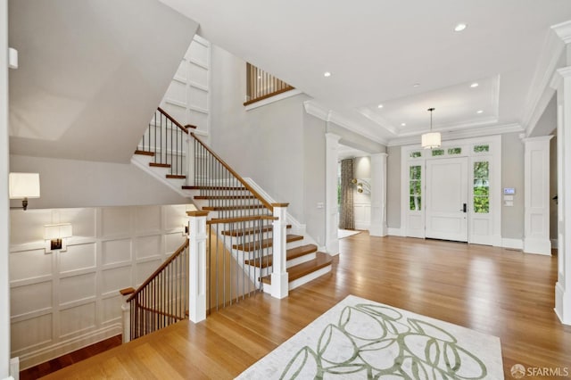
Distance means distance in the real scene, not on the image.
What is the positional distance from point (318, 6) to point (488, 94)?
3917 mm

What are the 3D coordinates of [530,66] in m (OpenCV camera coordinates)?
(3.10, -1.56, 3.29)

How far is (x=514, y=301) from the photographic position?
3.12 meters

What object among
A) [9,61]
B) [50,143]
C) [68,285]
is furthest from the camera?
[68,285]

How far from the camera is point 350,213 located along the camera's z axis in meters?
9.42

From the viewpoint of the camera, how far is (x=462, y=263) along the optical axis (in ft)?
15.6

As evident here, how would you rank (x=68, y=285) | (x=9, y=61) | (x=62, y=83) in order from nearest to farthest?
(x=9, y=61), (x=62, y=83), (x=68, y=285)

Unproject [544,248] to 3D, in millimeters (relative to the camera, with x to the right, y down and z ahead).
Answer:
(5424, 1223, 5445)

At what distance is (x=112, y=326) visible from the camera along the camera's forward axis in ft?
16.8

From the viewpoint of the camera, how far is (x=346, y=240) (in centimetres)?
706

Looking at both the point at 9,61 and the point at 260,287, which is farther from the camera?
the point at 260,287

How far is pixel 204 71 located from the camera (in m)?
6.56

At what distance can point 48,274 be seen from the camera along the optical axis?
14.6 ft

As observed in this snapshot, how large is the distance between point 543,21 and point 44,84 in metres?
4.74

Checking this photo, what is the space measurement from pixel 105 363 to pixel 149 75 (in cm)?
268

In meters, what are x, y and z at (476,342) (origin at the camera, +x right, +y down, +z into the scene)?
(1.68, 1.33, 2.28)

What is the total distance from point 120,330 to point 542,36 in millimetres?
7812

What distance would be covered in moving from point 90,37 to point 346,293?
3.82m

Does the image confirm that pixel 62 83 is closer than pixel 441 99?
Yes

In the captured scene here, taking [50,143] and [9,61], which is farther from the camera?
[50,143]

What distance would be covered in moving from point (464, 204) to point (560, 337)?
4772 mm

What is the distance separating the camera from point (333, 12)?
7.88 feet

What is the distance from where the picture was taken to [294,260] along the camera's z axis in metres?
4.03
